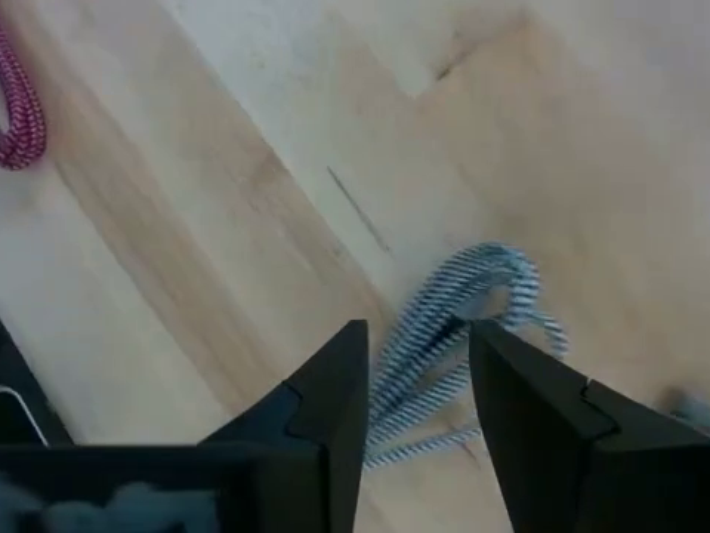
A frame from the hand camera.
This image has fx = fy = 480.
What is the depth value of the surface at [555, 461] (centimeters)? 6.5 cm
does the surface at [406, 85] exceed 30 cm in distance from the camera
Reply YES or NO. NO
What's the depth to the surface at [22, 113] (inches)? 7.6 in
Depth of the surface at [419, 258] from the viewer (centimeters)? 14.9 cm
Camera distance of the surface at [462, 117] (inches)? 5.7 in
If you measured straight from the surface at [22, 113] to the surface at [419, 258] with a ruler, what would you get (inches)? 6.4 in
